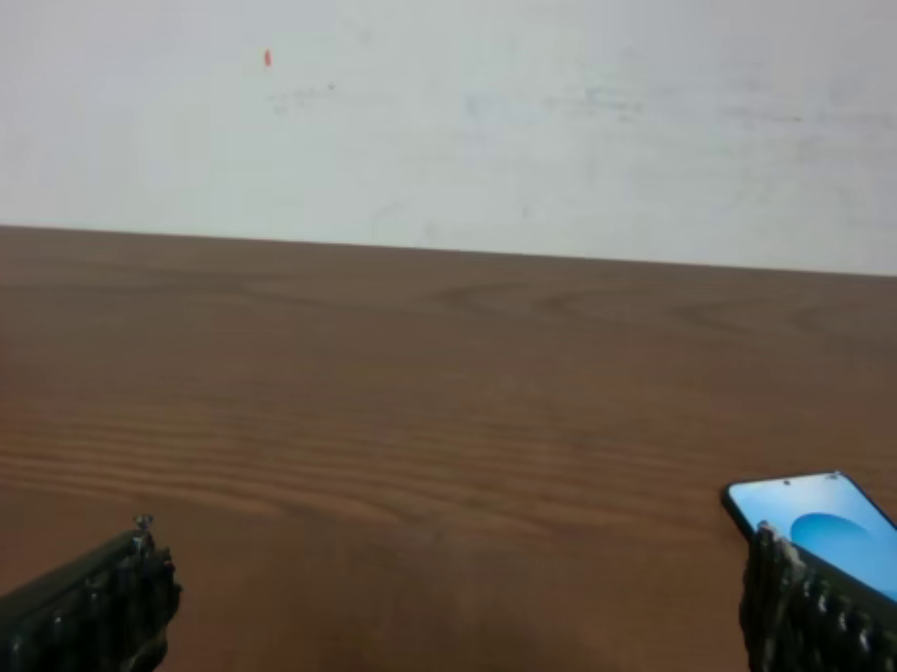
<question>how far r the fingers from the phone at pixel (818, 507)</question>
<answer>11.6 in</answer>
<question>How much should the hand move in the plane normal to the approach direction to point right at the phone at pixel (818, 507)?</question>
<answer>right 7.1 in, then down 5.6 in</answer>
